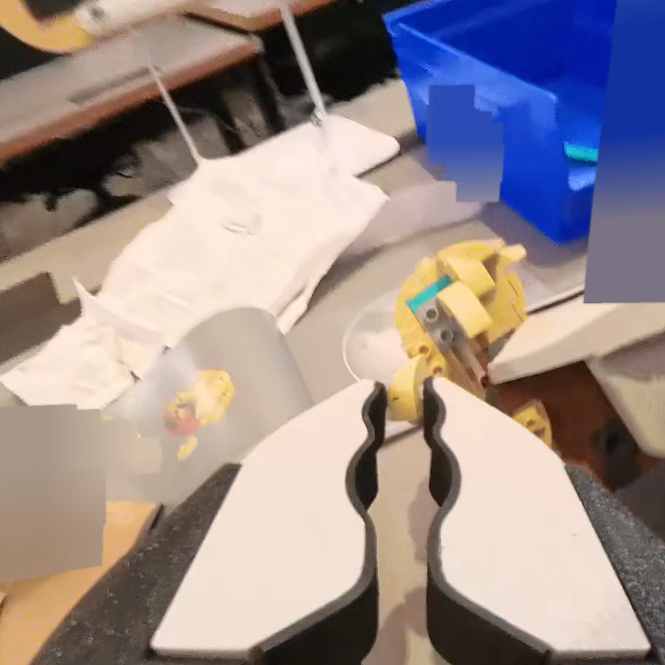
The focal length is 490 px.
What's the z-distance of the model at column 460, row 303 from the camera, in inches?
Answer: 5.6
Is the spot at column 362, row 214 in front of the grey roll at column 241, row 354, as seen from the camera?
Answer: No.
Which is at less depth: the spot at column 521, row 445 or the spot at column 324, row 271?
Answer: spot at column 521, row 445
